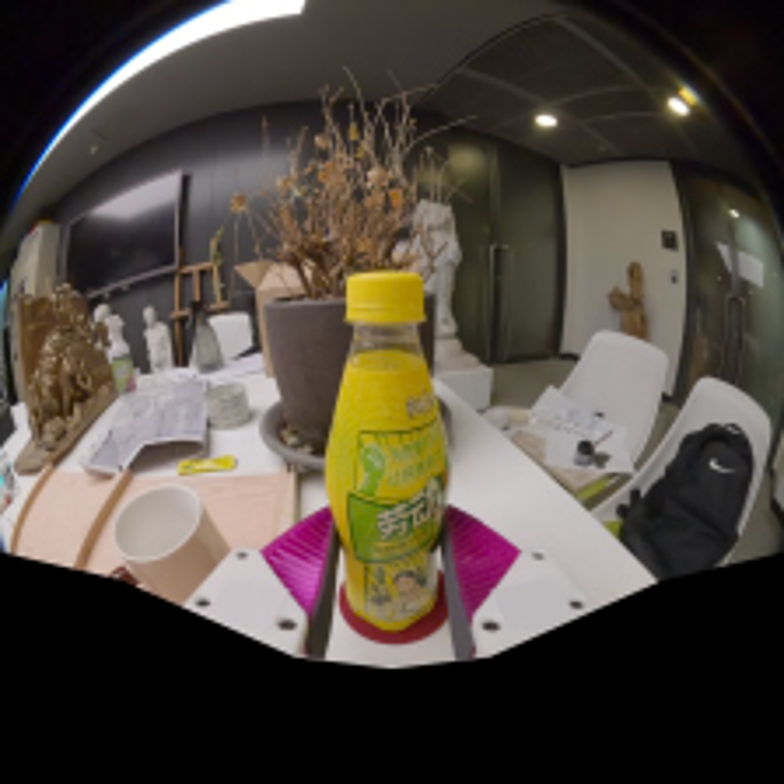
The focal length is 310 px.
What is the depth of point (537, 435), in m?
0.924
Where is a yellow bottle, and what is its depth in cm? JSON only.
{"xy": [386, 470], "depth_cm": 11.8}
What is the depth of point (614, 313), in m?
2.682
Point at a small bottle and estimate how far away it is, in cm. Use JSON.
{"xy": [208, 358], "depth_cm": 75.9}
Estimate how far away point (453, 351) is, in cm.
227.8
